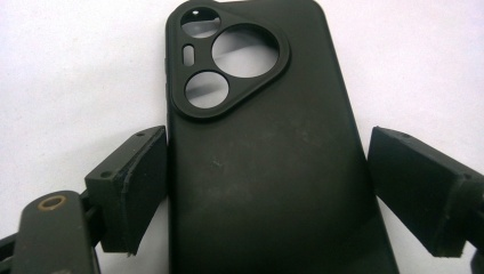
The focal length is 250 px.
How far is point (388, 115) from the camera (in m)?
0.114
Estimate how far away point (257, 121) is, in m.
0.090
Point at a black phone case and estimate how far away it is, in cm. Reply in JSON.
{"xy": [274, 211], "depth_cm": 8.1}
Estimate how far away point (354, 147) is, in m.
0.088
